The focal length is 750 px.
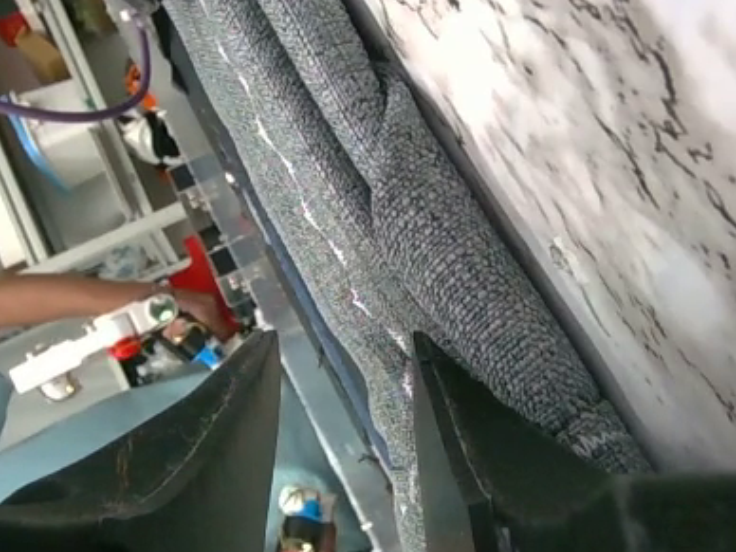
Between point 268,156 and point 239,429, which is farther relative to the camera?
point 268,156

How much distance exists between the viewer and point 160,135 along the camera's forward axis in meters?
2.222

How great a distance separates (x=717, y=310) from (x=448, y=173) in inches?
1.95

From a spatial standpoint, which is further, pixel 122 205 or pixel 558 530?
pixel 122 205

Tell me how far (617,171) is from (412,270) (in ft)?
0.144

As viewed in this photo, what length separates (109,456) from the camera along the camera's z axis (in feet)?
0.290

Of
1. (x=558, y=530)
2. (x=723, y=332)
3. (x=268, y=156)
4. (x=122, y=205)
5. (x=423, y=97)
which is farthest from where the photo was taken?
(x=122, y=205)

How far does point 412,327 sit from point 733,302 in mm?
74

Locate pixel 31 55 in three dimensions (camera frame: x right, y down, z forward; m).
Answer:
(-1.073, -0.702, 2.348)

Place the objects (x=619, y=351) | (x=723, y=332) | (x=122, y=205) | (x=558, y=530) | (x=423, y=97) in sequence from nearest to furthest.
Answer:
1. (x=558, y=530)
2. (x=723, y=332)
3. (x=619, y=351)
4. (x=423, y=97)
5. (x=122, y=205)

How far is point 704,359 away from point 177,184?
0.863m

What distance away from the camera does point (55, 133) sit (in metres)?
2.203

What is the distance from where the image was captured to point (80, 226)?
2.317 meters

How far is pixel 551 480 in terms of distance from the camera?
0.076 metres

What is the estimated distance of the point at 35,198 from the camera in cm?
231.6

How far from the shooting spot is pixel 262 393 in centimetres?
12.2

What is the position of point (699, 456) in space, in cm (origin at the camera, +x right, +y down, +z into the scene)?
(3.9, 2.1, 8.7)

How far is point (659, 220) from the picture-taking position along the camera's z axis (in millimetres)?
73

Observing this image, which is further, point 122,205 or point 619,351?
point 122,205

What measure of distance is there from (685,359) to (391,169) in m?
0.053

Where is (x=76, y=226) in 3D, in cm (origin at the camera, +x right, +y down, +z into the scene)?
(-90.5, -15.4, 231.6)

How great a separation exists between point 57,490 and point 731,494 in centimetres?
6.3

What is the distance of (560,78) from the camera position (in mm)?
77
